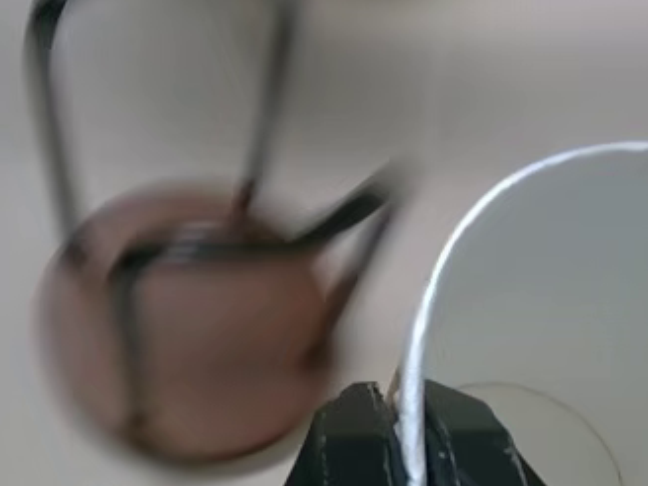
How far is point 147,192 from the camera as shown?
11.23 inches

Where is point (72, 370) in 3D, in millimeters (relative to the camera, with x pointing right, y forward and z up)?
(-82, 252, -42)

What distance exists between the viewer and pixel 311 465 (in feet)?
0.237

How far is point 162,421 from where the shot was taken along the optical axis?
0.813 ft

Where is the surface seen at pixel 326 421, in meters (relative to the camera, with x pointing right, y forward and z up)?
(0.000, 0.076, -0.018)

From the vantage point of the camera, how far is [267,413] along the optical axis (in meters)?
0.256

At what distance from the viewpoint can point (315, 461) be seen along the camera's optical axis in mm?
72

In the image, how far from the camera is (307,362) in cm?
26.7

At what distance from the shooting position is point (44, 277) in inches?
10.47

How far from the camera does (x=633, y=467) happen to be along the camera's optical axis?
14.9 cm

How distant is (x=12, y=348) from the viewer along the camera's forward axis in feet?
0.830
